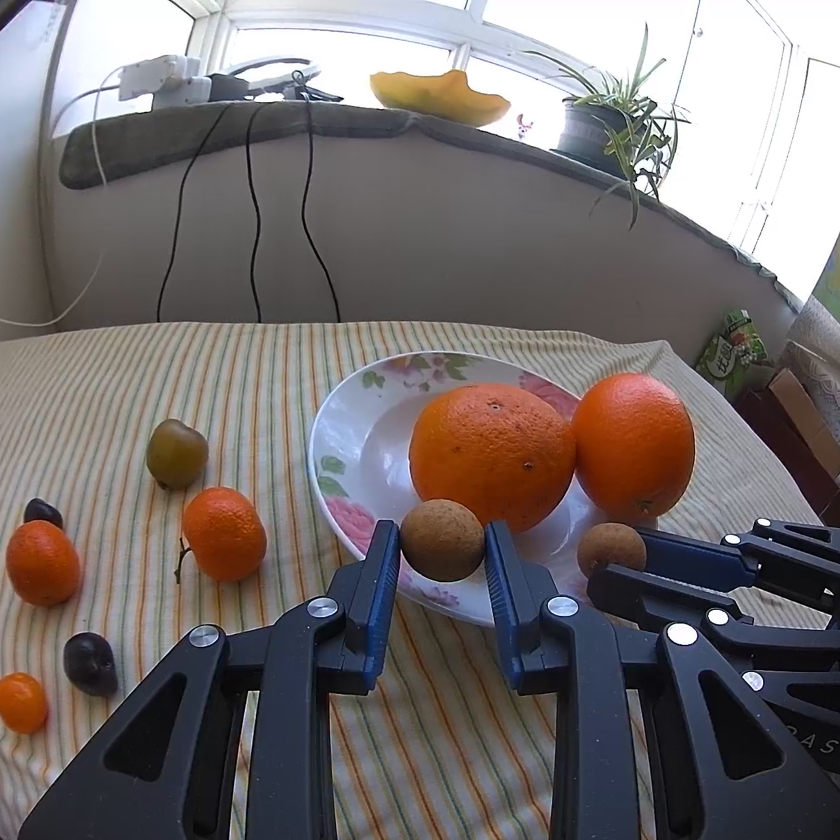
Give me the depth of the potted plant at (612, 115). No need to be exact. Answer: It's 36 cm away.
How far from the camera would you say the yellow dish at (448, 97) is? No need to be exact. Answer: Depth: 33 cm.
